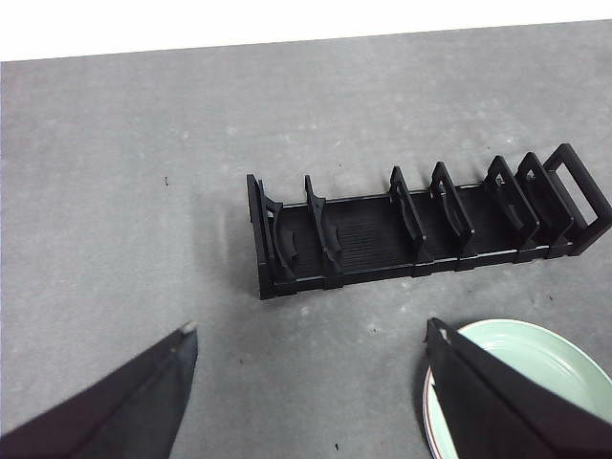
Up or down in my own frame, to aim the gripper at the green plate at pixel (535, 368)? Down.
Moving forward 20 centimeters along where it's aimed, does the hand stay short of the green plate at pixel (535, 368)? Yes.
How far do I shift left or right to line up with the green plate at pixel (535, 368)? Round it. Right 9 inches.
